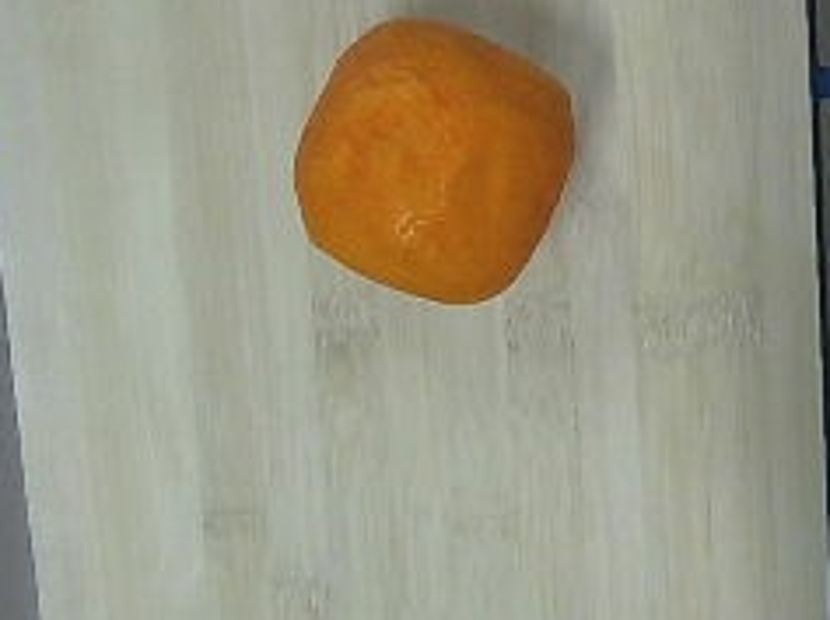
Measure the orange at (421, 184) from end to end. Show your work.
True size: about 6.9 cm
Opposite edges: (375, 277), (492, 42)
Apparent size = sqrt((492 - 375)^2 + (277 - 42)^2) = 263 px
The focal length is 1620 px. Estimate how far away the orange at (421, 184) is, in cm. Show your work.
Depth = focal length * true size / apparent size = 1620 * 6.9 / 263 = 42.5 cm
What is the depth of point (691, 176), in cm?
47.6
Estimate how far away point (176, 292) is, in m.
0.483
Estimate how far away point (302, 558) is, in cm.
49.5
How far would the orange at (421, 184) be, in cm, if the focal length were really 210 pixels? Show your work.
Depth = focal length * true size / apparent size = 210 * 6.9 / 263 = 5.5 cm
